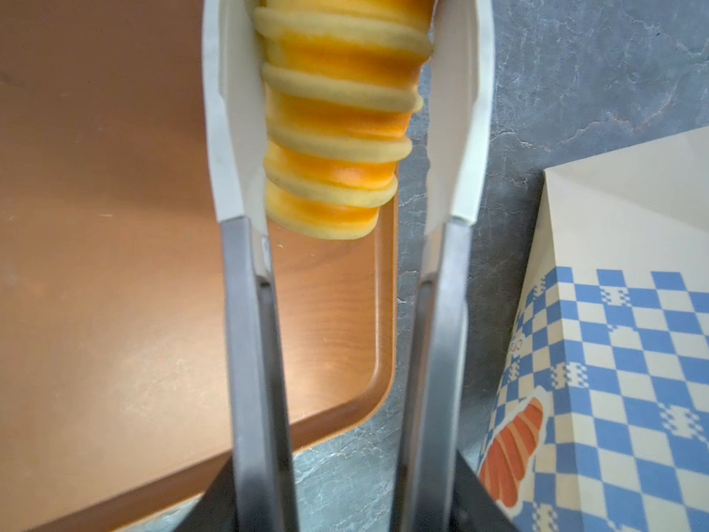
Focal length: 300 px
How far is the surface at (13,23) from where the picture was taken? A rough figure will do.
=> I'd estimate 10 centimeters.
For this image, is the surface at (176,506) less than 8 centimeters away from the camera? (yes/no)
=> No.
What's the depth of the surface at (647,131) in this frame? A rough figure will do.
=> Its depth is about 31 centimeters.
Note to self: check how much farther the surface at (548,115) is from the camera than the surface at (643,239). A rough figure will do.
=> Around 5 centimeters, I think.
Where along the depth axis is the surface at (581,500), counting from the camera? A rough figure will do.
=> 13 centimeters, roughly.
What distance separates the surface at (87,91) from the camera? A rough figure will do.
=> 11 centimeters, roughly.
What is the distance between the surface at (13,23) and the surface at (647,131), measured point to point? A rough figure will do.
=> I get 47 centimeters.
